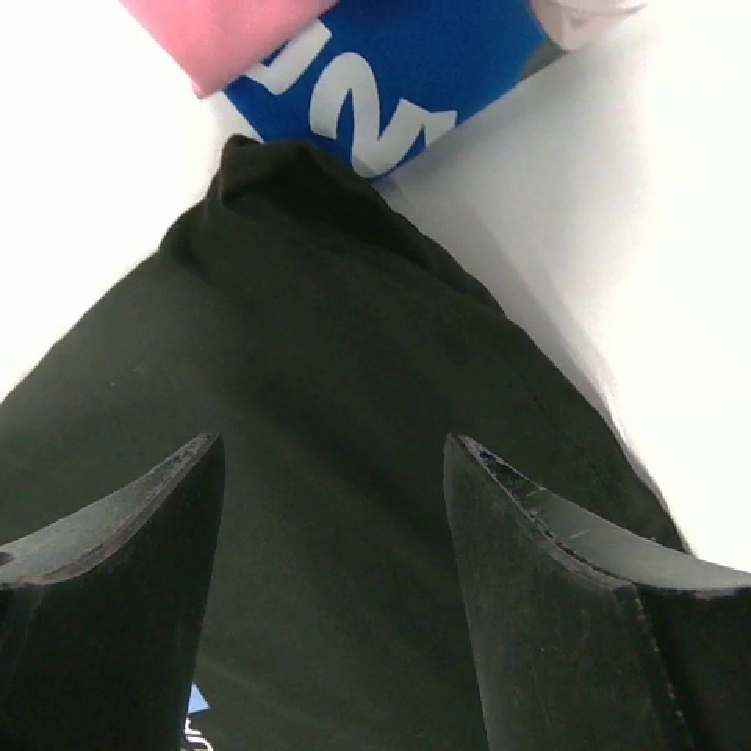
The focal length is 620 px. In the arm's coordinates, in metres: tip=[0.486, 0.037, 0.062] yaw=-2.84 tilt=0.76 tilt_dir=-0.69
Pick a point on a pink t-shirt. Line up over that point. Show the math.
Pink t-shirt: pixel (216, 38)
Where the gripper would land: (405, 390)
Offset right in the image ≈ -0.020 m
Offset up in the image ≈ 0.090 m
Image right, in the arm's axes = (cos(yaw), sin(yaw)) = (cos(-2.84), sin(-2.84)) = (-0.955, -0.297)
Image up, in the arm's axes = (-sin(yaw), cos(yaw)) = (0.297, -0.955)
Move = offset right · image right + offset up · image up = -0.020 · (-0.955, -0.297) + 0.090 · (0.297, -0.955) = (0.046, -0.080) m
New position = tip + move = (0.486, 0.037) + (0.046, -0.080) = (0.532, -0.043) m
Distance to move = √(0.046² + (-0.080)²) = 0.092 m
Lined up already (within 0.02 m)? 0.092 ≥ 0.02, so no
